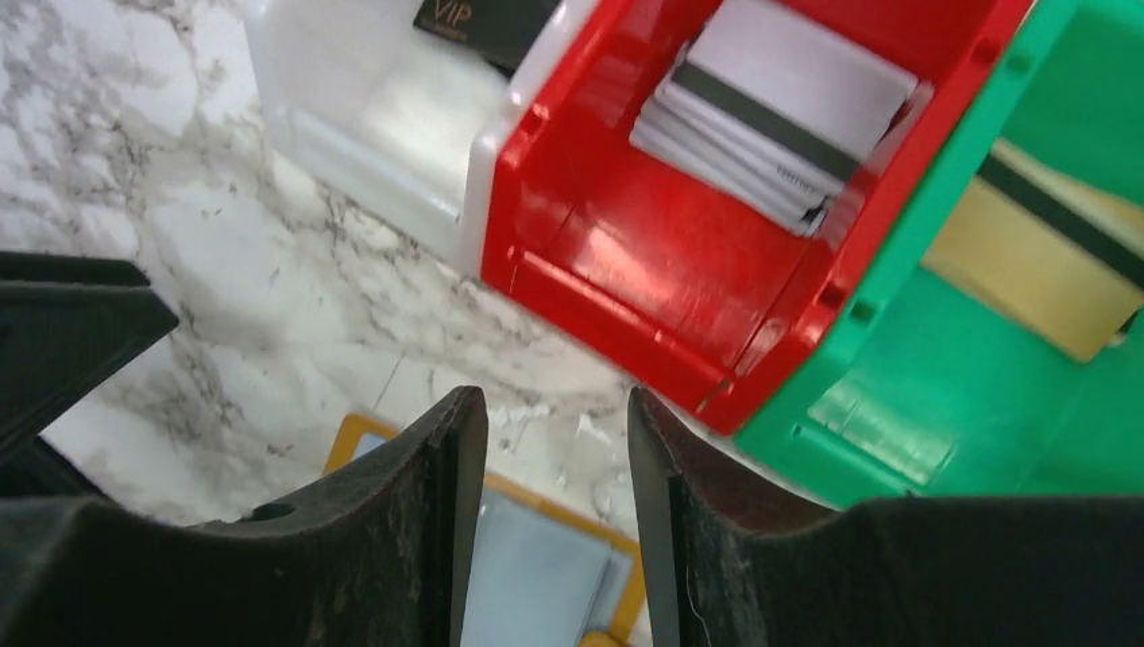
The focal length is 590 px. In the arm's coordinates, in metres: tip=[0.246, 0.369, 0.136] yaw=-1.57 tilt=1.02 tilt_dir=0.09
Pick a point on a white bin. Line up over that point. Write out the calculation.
White bin: pixel (391, 107)
Where the gripper would land: (606, 404)
Error right in the image ~ -0.105 m
Error up in the image ~ 0.150 m
Image right, in the arm's axes = (cos(yaw), sin(yaw)) = (cos(-1.57), sin(-1.57)) = (0.001, -1.000)
Image up, in the arm's axes = (-sin(yaw), cos(yaw)) = (1.000, 0.001)
Move = error right * image right + error up * image up = -0.105 * (0.001, -1.000) + 0.150 * (1.000, 0.001) = (0.150, 0.105) m
Target = tip + move = (0.246, 0.369) + (0.150, 0.105) = (0.396, 0.474) m
Length of the move = sqrt(0.150**2 + 0.105**2) = 0.183 m
Already lined up (within 0.02 m)? 0.183 >= 0.02, so no
